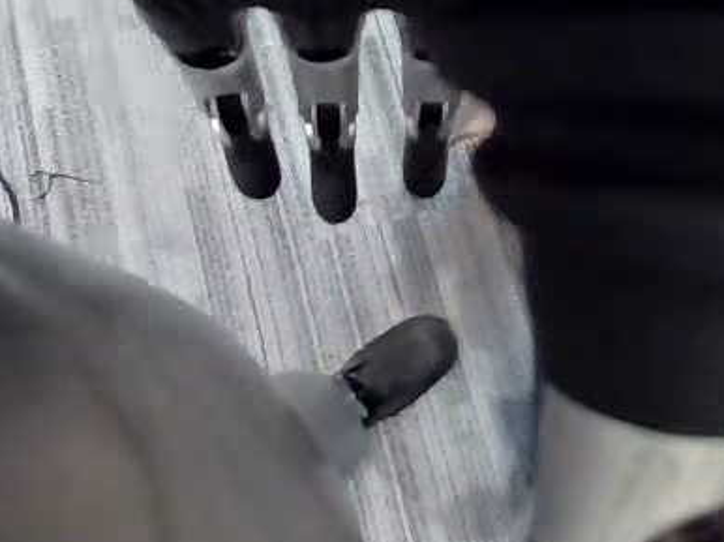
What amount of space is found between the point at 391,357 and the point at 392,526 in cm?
15.7

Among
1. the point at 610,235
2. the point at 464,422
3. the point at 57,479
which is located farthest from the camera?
the point at 464,422

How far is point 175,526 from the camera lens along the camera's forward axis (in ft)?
0.361

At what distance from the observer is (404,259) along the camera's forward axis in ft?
1.925

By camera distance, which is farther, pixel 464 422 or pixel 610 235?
pixel 464 422

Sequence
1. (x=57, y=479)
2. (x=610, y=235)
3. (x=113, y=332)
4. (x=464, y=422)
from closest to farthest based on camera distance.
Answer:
(x=610, y=235) < (x=57, y=479) < (x=113, y=332) < (x=464, y=422)

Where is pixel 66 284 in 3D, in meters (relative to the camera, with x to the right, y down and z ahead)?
(-0.059, 0.003, 0.116)

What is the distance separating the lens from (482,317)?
1.896 ft

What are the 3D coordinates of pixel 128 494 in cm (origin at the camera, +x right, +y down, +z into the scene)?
(-4.1, 3.9, 10.0)

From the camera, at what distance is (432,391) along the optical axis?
561mm

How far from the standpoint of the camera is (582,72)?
0.173 feet

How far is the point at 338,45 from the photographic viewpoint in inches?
4.50

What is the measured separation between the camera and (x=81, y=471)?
0.094m

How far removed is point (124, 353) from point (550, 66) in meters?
0.096

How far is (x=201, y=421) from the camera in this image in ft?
0.418

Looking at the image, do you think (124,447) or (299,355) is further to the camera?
(299,355)

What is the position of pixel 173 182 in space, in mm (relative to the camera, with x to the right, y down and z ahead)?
(-197, -92, 598)

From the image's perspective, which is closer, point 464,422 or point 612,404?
point 612,404

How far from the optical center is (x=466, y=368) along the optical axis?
0.567 meters

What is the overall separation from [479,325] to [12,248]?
50.7 centimetres

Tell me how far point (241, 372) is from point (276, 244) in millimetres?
434

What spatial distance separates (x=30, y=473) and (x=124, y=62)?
0.640m

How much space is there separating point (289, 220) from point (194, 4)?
513 millimetres
